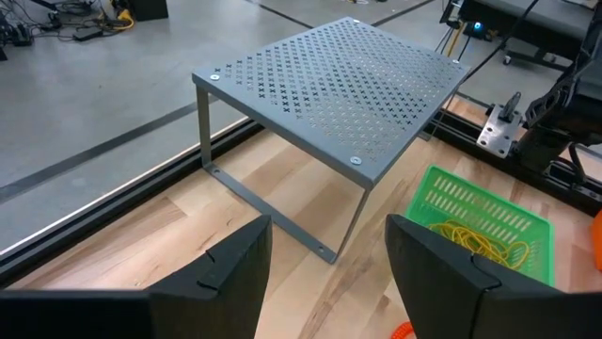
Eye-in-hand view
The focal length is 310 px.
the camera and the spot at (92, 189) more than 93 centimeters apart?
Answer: Yes
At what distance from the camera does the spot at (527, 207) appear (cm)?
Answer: Somewhere near 43.9 centimeters.
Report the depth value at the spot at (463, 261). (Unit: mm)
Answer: Approximately 71 millimeters.
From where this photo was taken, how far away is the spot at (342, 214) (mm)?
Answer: Maybe 379 millimeters.
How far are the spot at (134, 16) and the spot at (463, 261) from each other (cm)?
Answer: It's about 316.8 centimeters.
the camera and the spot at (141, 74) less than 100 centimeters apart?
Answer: No
